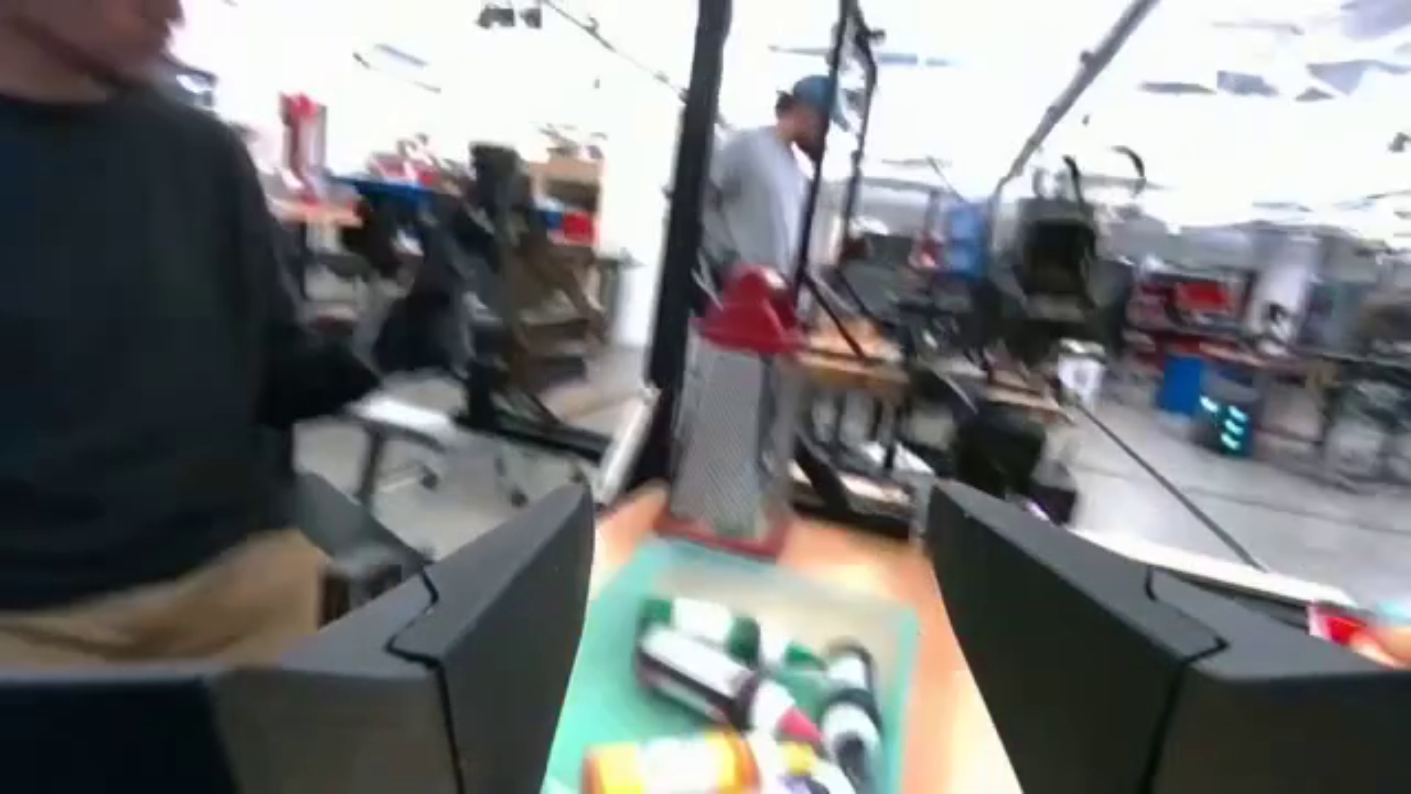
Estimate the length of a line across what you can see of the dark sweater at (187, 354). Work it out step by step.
True size ≈ 45.0 cm
Opposite edges: (187, 109), (187, 570)
Size in the image = 570 − 109 = 461 px
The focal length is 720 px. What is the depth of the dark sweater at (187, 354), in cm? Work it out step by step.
Distance = focal length × true size ÷ size in the image = 720 × 45.0 ÷ 461 = 70.3 cm
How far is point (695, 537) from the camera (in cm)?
63.3
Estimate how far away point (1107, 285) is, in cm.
56.2
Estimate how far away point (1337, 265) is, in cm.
451.9
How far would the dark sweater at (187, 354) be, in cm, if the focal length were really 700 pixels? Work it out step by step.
Distance = focal length × true size ÷ size in the image = 700 × 45.0 ÷ 461 = 68.3 cm
